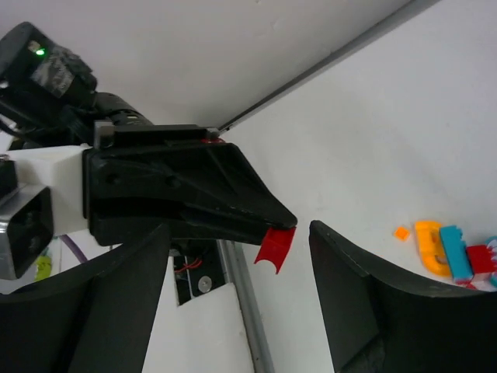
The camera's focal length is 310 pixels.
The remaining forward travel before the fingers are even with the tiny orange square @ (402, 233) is 15.1 centimetres.
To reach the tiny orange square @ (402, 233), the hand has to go right.
